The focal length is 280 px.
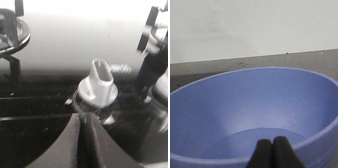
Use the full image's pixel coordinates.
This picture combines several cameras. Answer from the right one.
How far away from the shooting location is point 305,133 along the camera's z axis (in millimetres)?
258

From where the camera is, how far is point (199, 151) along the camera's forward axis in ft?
0.825

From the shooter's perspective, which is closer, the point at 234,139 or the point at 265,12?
the point at 234,139

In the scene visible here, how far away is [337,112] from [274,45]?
403 mm

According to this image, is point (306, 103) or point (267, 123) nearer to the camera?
point (306, 103)

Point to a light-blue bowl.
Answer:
(247,129)

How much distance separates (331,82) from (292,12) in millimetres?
365

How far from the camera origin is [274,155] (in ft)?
0.313

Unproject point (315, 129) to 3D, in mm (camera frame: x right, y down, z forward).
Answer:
(56, 41, 247)

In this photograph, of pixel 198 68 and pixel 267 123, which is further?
pixel 198 68

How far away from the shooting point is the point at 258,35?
22.89 inches

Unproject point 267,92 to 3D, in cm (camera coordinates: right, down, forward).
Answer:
(1.4, 0.9, 28.0)

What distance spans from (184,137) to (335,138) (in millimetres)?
134

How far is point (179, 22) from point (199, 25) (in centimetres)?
4.0

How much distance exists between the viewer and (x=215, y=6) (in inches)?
22.08

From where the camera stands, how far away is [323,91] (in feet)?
0.782

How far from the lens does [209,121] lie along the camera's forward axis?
0.889ft

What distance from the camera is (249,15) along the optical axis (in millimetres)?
566
